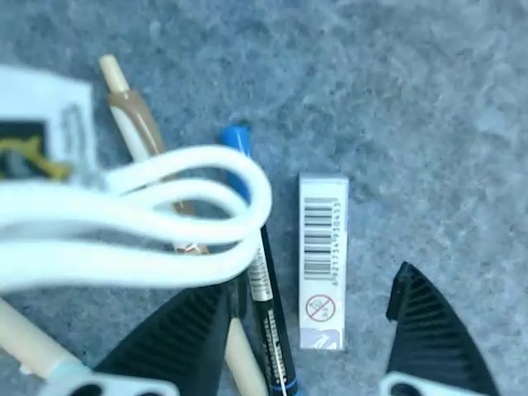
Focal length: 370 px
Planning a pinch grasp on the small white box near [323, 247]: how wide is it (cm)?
1.6 cm.
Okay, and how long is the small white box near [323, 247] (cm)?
6.2 cm.
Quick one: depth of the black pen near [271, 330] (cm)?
13.7 cm.
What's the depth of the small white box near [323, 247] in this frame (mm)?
124 mm.
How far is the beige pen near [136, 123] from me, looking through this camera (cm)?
12.4 cm.
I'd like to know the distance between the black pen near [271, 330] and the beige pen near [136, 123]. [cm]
8.7 cm.
